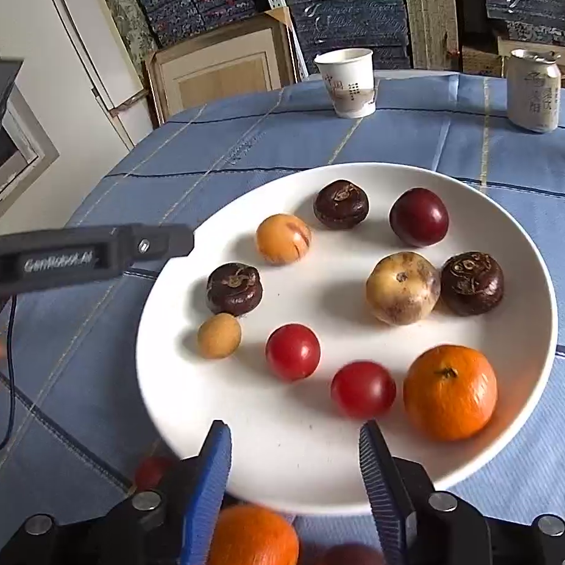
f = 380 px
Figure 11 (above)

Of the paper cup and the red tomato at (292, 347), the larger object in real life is the paper cup.
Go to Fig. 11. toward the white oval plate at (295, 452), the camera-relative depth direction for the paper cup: closer
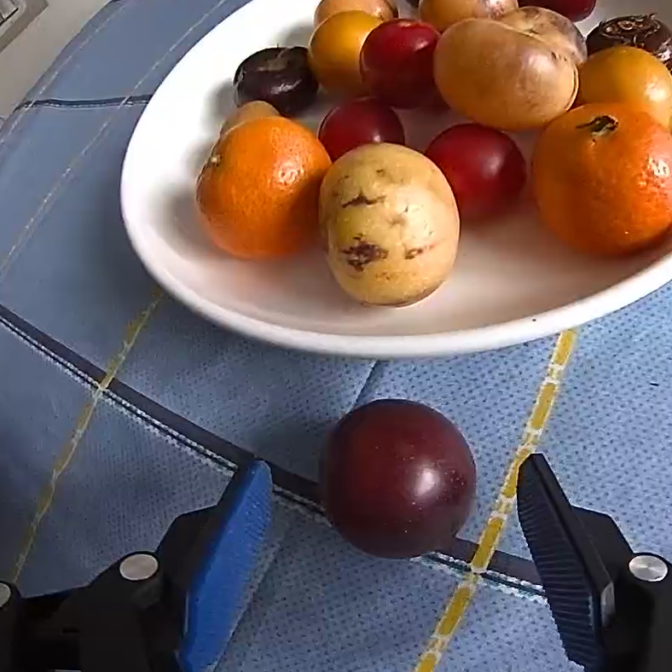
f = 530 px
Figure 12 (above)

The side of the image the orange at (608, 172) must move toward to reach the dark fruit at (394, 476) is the left.
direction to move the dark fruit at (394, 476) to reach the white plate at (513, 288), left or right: right
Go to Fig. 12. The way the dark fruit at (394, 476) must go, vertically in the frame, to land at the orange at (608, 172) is up.
